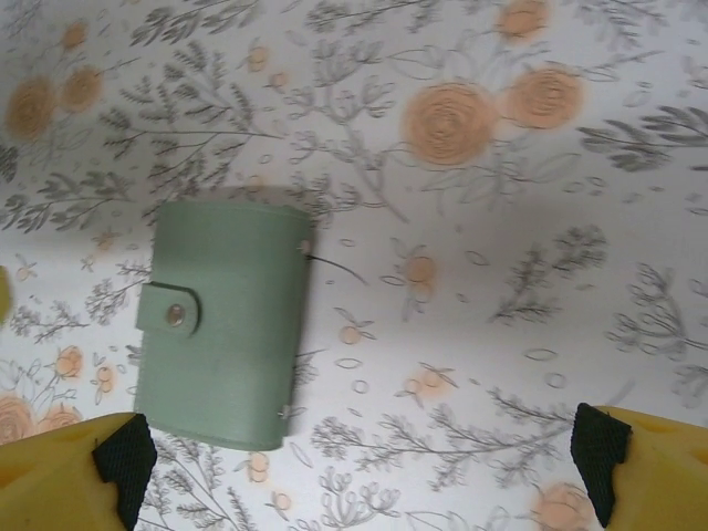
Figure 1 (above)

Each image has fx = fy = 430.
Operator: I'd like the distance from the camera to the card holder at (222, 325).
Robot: 18.6 centimeters.
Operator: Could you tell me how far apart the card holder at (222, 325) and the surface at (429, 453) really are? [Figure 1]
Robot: 10.2 centimeters.
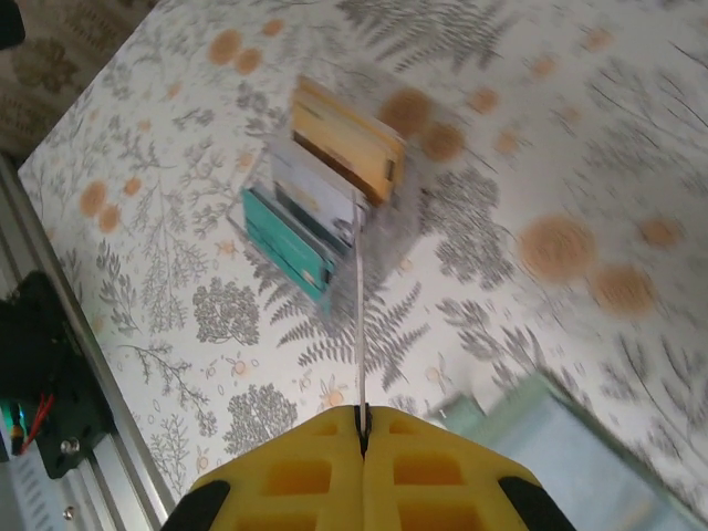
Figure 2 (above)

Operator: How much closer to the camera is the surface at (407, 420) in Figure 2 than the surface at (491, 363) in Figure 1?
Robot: 9.2 centimeters.
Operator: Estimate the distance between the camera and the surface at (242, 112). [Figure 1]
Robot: 22.2 centimeters.
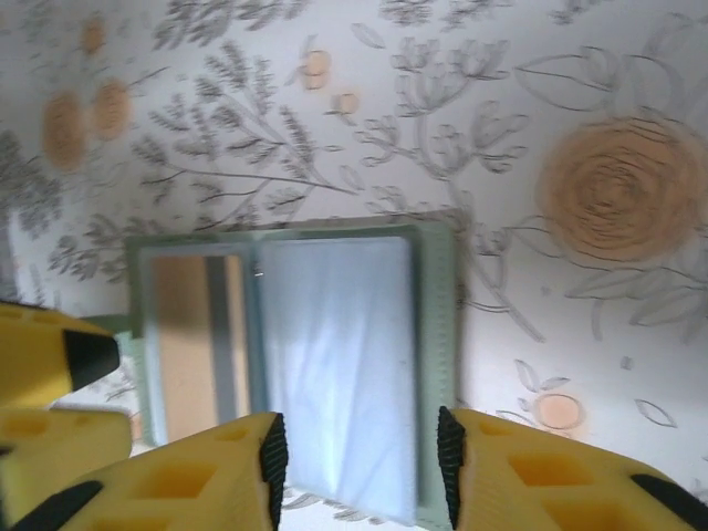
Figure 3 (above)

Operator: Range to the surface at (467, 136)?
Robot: 13.3 centimeters.
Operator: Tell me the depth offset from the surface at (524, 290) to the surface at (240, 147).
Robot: 4.5 centimeters.
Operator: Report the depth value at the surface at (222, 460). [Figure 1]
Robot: 20.4 centimeters.
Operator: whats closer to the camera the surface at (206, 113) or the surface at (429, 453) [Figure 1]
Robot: The surface at (429, 453).
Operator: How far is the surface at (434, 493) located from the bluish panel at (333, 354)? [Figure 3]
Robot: 5.9 centimeters.
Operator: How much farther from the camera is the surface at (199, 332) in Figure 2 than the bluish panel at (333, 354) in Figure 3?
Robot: 17.9 centimeters.
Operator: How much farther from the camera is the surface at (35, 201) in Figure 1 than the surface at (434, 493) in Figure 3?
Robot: 11.1 centimeters.
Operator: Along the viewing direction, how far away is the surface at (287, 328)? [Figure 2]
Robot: 31.2 centimeters.
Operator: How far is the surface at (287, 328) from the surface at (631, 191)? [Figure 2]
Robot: 23.5 centimeters.
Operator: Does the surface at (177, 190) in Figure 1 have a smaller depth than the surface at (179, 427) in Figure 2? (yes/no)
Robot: Yes.
